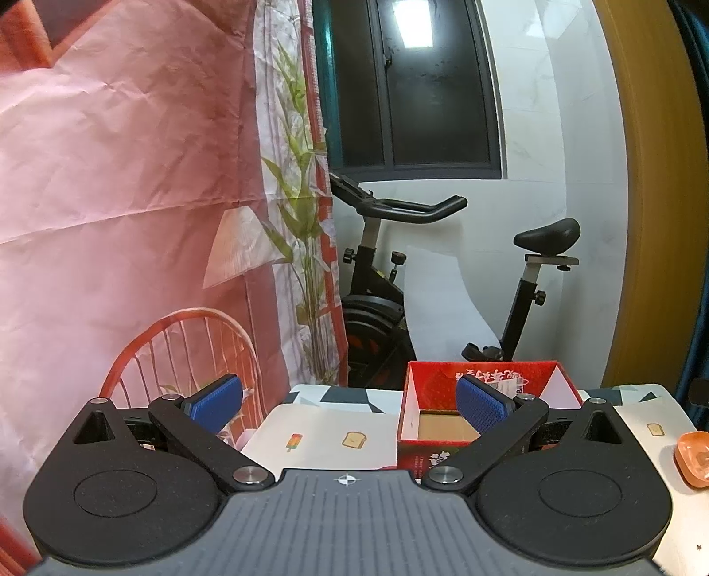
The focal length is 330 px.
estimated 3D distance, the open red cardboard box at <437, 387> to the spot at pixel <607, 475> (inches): 23.7
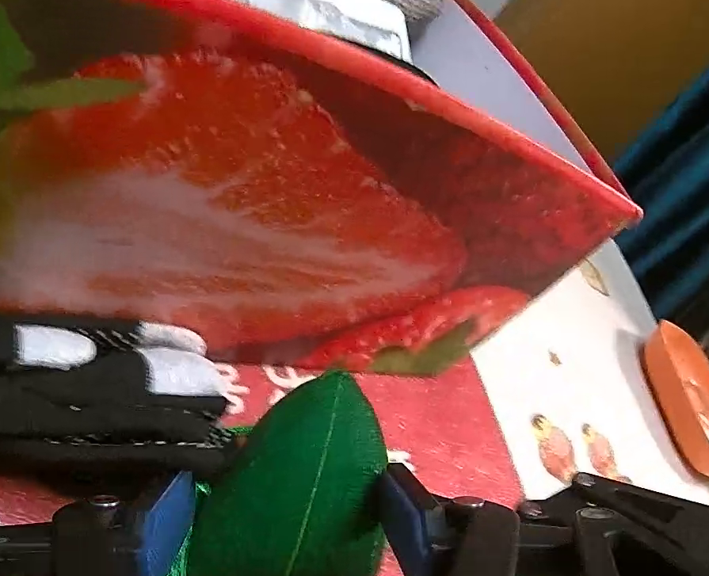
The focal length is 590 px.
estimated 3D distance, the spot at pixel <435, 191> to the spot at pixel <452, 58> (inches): 6.6
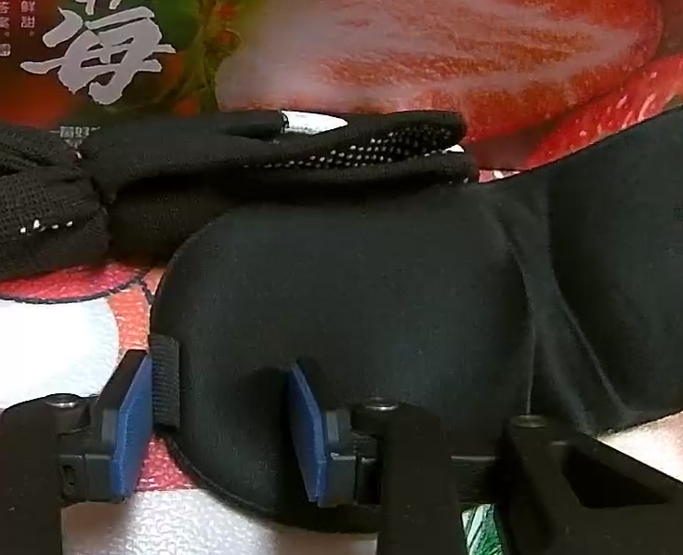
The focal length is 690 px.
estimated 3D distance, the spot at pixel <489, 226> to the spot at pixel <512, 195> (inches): 0.8
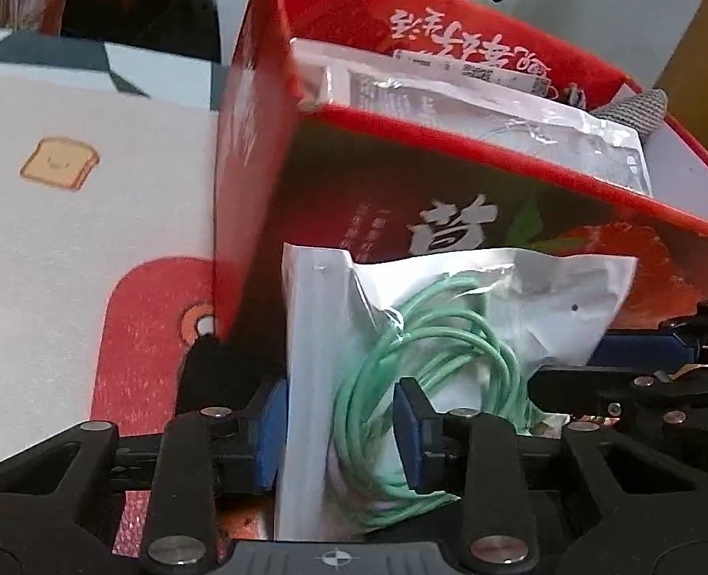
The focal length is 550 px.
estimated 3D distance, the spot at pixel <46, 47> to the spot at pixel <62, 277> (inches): 10.2
